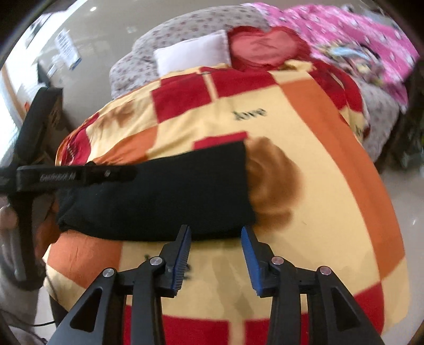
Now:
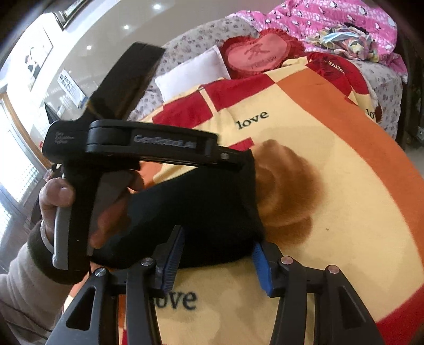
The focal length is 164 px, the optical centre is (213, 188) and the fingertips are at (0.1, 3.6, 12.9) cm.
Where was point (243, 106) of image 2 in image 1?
[244, 99]
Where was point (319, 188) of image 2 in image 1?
[302, 188]
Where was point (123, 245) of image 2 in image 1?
[116, 215]
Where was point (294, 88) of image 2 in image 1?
[295, 94]
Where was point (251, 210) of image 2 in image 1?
[243, 201]
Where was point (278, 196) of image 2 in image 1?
[265, 188]
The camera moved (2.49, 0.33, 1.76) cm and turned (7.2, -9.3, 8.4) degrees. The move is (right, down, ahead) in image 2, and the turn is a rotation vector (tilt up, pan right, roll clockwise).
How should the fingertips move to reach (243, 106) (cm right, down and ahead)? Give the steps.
Same point in image 1: (244, 99)
Lens distortion: too large to triangulate
Depth by eye ~ 26.5 cm
Right of the camera ~ 5.5 cm
Down from the camera ~ -14.7 cm
Offset = (right, down, depth) - fingertips = (5.5, -14.7, 26.5) - (0.1, 3.6, 12.9) = (5.4, -18.3, 13.6) cm
Between the fingers? no
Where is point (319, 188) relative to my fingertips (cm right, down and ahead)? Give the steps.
Same point in image 1: (302, 188)
Lens distortion: too large to triangulate
Depth by eye ~ 11.9 cm
Right of the camera ~ 9.2 cm
Down from the camera ~ 0.0 cm
Offset = (right, down, depth) - fingertips = (9.2, 0.0, 11.9) - (0.1, 3.6, 12.9) = (9.1, -3.6, -1.0) cm
Between the fingers? no
